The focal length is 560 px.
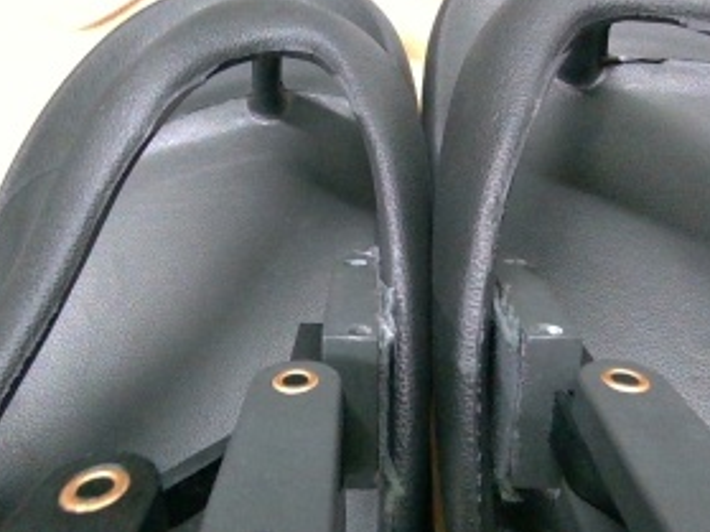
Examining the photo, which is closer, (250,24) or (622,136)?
(250,24)

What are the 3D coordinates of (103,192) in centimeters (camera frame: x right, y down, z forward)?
(-5.2, -1.5, 11.6)

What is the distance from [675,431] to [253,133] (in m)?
0.177

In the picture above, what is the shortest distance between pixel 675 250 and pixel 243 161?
145 mm

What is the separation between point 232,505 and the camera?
52mm

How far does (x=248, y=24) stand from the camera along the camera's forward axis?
132 millimetres

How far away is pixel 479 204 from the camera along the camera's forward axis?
91 millimetres

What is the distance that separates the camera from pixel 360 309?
0.085 m

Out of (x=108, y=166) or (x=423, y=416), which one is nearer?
(x=423, y=416)

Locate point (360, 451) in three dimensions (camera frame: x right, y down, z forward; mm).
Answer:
(1, 26, 79)

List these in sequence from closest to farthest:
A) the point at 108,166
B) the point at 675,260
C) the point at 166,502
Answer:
the point at 166,502
the point at 108,166
the point at 675,260

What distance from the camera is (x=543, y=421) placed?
76 millimetres

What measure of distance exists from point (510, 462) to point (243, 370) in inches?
4.39

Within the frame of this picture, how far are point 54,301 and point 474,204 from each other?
0.275 feet

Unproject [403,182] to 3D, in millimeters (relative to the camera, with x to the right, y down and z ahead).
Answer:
(10, -16, 107)

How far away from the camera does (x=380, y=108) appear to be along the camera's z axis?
4.62 inches

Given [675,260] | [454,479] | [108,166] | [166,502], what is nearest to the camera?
[166,502]

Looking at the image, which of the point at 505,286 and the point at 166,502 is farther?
the point at 505,286

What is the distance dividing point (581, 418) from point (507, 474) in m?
0.017

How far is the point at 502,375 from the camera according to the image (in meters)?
0.082

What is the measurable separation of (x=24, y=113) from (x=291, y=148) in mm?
181

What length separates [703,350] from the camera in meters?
0.130

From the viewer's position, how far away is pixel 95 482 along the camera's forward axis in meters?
0.062
